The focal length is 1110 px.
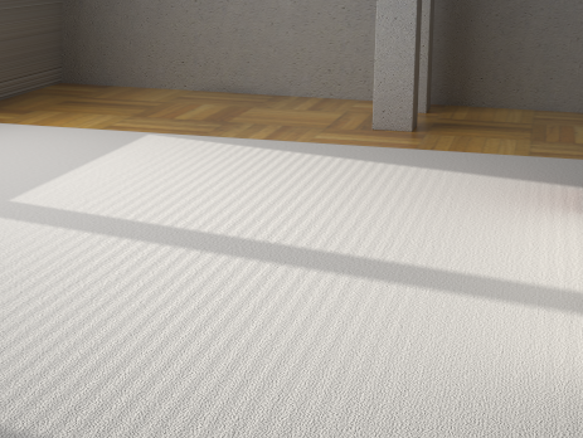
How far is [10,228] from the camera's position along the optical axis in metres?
3.64

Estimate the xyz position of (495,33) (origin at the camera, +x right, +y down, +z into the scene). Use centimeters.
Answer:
(115, -103, 615)

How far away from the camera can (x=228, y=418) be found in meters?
2.30

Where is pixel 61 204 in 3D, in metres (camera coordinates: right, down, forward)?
(-0.78, -0.06, 3.94)

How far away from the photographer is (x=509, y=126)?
5653mm

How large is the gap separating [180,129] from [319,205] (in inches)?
63.0

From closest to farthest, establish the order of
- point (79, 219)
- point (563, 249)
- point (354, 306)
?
point (354, 306)
point (563, 249)
point (79, 219)

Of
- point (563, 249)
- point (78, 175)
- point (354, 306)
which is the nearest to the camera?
point (354, 306)

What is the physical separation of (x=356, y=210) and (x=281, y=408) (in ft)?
5.36

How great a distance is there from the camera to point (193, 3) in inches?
257

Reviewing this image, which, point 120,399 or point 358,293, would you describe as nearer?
point 120,399

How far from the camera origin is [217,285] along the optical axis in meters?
3.10

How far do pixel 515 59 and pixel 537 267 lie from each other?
10.2 ft

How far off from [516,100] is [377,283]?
3.37m

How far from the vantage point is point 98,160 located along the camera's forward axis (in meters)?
4.66

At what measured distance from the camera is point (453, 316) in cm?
287

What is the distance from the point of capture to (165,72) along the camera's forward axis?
21.8 ft

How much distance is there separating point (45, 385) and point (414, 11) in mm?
3312

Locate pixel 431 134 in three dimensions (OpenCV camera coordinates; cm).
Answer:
(68, -41, 540)

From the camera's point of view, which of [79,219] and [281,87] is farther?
[281,87]

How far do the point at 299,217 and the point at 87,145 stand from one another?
1492mm

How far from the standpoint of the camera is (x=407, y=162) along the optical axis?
185 inches

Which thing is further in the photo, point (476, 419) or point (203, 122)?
point (203, 122)
